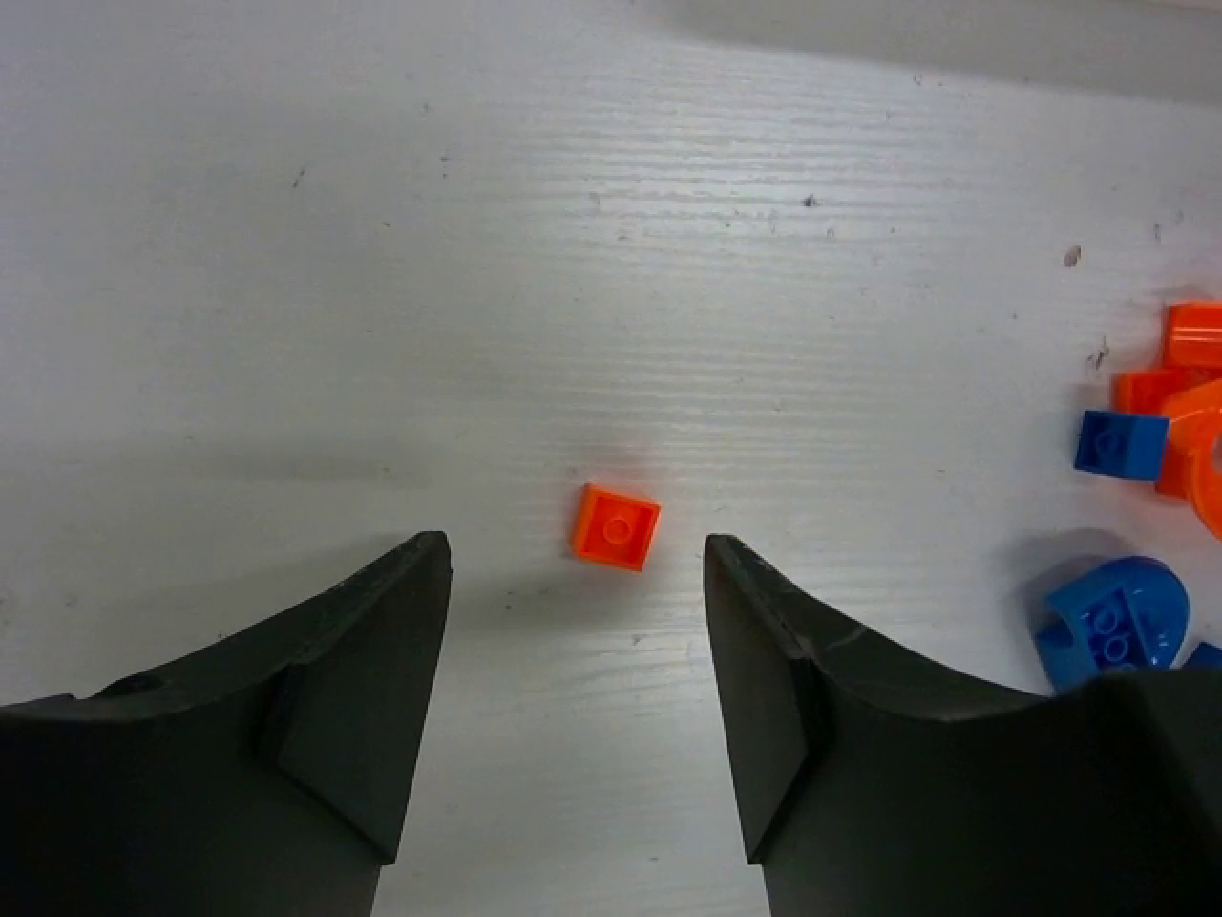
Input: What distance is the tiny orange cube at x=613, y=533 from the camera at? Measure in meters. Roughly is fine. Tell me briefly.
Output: The tiny orange cube at x=613, y=533 sits 0.17 m from the camera.
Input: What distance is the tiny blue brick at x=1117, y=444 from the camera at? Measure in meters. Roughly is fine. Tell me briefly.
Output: The tiny blue brick at x=1117, y=444 sits 0.18 m from the camera.
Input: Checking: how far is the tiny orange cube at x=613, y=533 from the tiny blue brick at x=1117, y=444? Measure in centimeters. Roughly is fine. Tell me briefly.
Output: The tiny orange cube at x=613, y=533 and the tiny blue brick at x=1117, y=444 are 12 cm apart.
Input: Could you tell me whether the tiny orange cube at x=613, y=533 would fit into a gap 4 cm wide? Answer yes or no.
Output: Yes.
